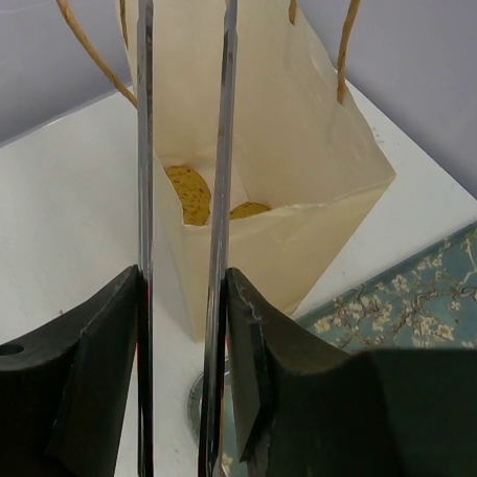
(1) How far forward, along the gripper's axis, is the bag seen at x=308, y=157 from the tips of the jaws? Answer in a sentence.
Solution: Along the gripper's pointing direction, the bag lies ahead of the fingertips by 156 mm.
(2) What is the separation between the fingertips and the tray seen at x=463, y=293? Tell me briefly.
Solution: Straight-line range from the fingertips to the tray: 420 mm.
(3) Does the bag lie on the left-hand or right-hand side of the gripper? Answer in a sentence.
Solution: The bag lies to the gripper's right.
